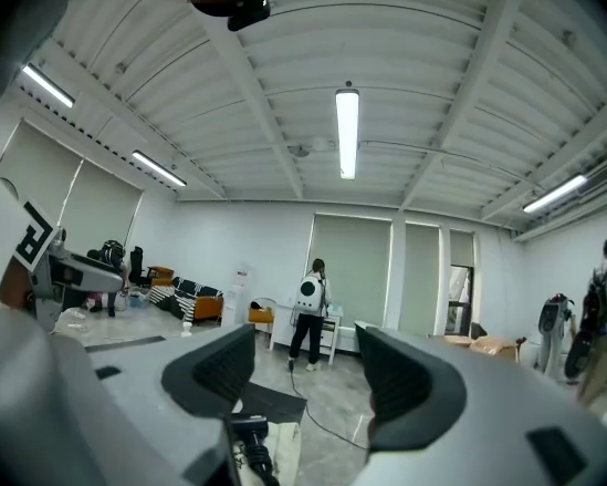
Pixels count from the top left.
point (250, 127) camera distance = 6.0ft
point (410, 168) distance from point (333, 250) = 6.3ft
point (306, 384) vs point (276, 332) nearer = Point (306, 384)
